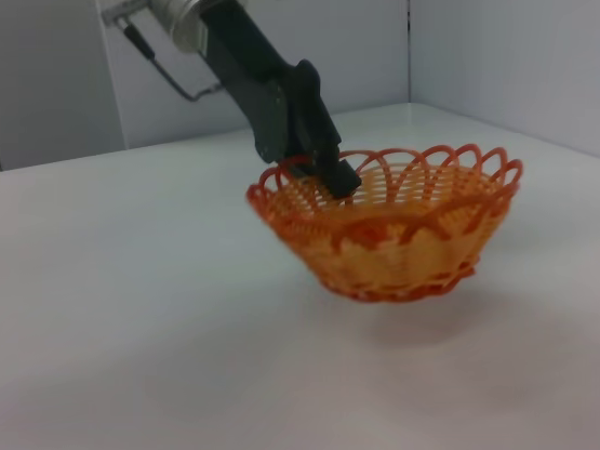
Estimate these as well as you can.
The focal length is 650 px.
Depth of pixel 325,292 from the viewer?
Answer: 16.8 inches or so.
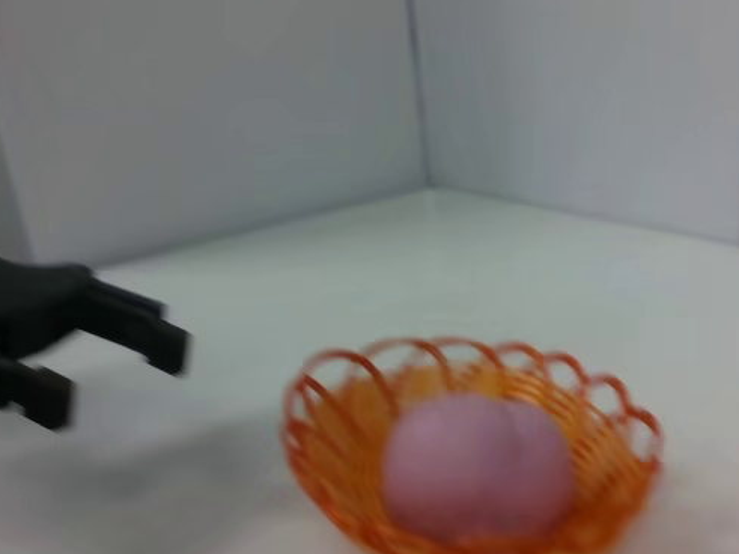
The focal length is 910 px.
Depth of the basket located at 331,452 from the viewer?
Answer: 14.5 inches or so.
